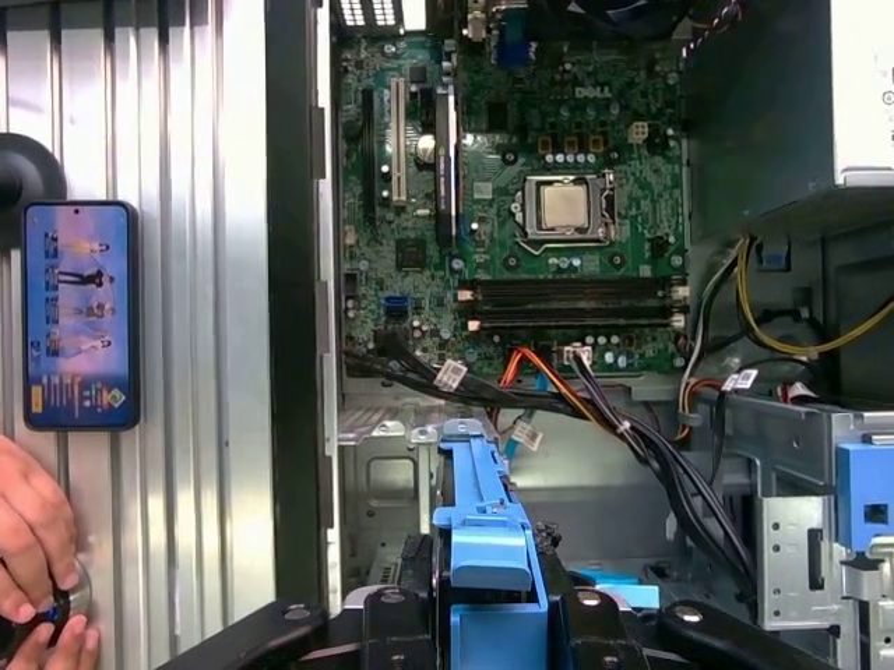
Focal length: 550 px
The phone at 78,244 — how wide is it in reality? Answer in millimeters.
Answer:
82 mm
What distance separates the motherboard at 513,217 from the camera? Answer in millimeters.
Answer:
392 mm
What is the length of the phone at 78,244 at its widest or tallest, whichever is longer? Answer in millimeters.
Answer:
164 mm
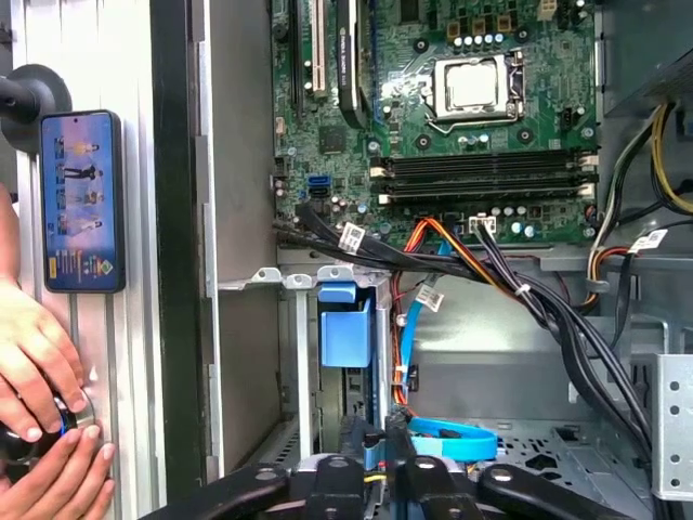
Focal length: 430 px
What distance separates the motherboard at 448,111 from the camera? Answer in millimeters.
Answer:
322 mm
